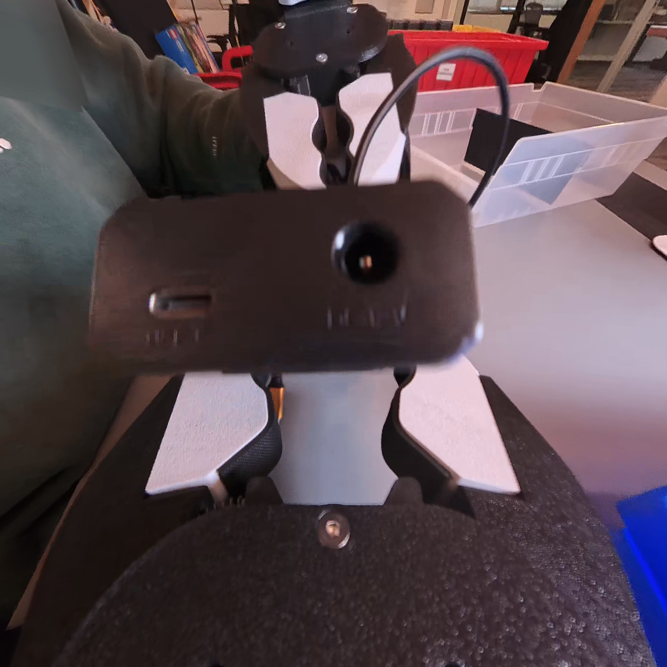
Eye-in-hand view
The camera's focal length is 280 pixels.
Is the spot at pixel (455,496) further away from the camera than the red bin at (479,78)?
Nope.
Give an estimate of the distance between the spot at pixel (34,182) and the red bin at (479,78). Report lengths in cm.
93.9 cm.
Can you tell how far the spot at pixel (651,289) is from the camera (cm)?
28.7 cm.
If I'm looking through this camera, how far away is the spot at pixel (560,195) (cm)?
37.9 cm.
Can you tell how far the spot at pixel (34,182) is from the camera (cm)?
17.9 cm.
